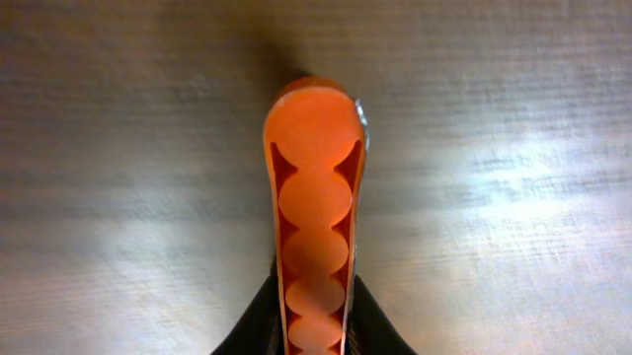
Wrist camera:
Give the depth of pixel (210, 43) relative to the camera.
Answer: 6.0 cm
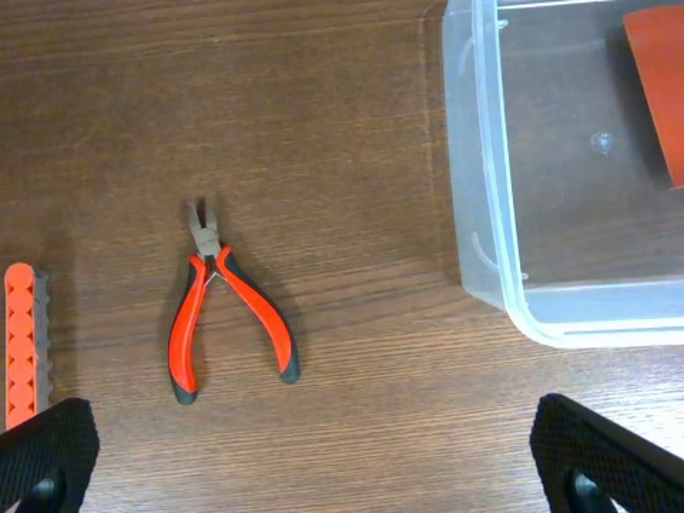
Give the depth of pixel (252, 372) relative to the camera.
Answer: 26.0 cm
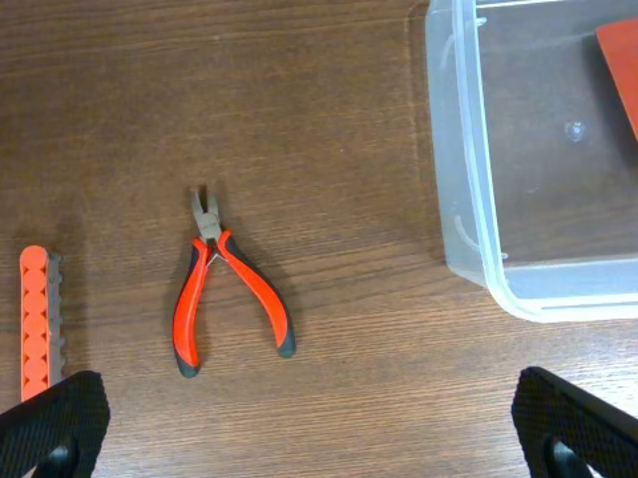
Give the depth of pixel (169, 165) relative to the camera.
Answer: 26.5 cm
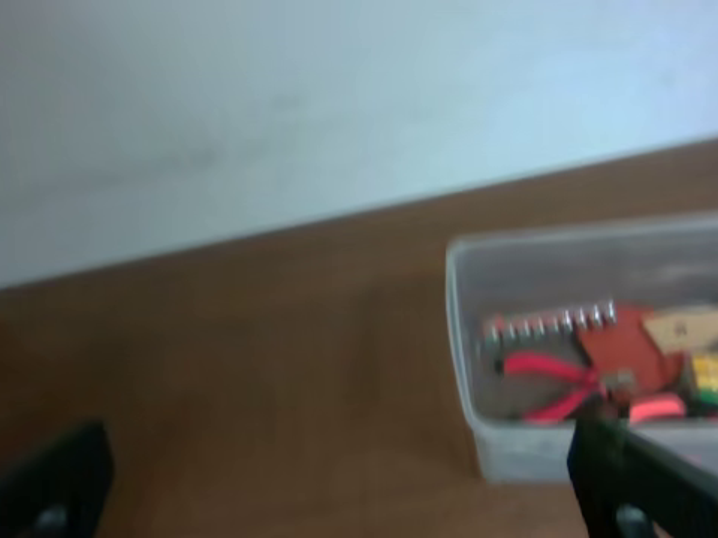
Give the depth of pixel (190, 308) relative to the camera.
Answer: 57.5 cm
